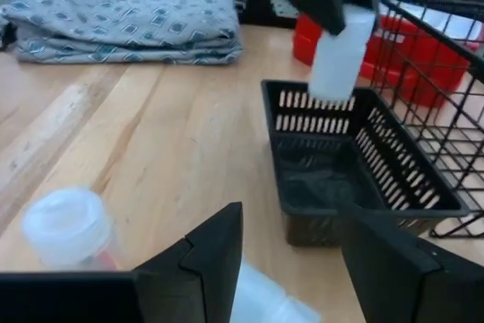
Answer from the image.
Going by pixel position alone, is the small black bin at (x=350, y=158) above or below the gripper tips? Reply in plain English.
In the image, the small black bin at (x=350, y=158) is above the gripper tips.
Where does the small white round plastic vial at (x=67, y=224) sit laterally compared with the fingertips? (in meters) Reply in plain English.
Lining my fingers up with the small white round plastic vial at (x=67, y=224) takes a sideways move of 0.096 meters to the left.
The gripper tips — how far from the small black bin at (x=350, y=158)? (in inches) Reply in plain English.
Measured at the fingertips, my distance to the small black bin at (x=350, y=158) is 7.5 inches.
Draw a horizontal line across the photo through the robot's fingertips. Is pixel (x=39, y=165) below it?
No.
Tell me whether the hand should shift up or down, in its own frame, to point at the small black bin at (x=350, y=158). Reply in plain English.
In gripper coordinates, the vertical direction toward the small black bin at (x=350, y=158) is down.
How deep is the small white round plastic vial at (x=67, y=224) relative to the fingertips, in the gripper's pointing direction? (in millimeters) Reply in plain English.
The small white round plastic vial at (x=67, y=224) lies ahead of the gripper tips, along the gripper axis, by 16 millimeters.
